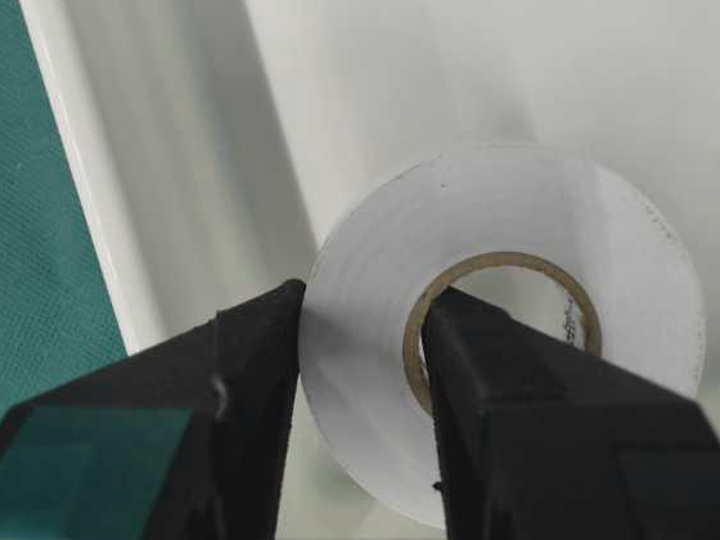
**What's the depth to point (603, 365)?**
4.0 inches

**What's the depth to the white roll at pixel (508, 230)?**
5.9 inches

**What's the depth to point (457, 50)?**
8.1 inches

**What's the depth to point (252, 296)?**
8.1 inches

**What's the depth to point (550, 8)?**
8.1 inches

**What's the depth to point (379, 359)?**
5.9 inches

